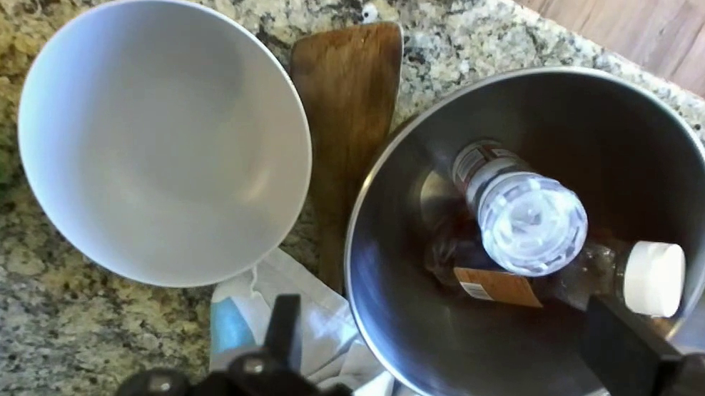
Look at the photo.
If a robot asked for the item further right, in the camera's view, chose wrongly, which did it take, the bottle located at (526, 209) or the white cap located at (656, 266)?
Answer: the bottle
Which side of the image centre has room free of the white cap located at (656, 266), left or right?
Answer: left
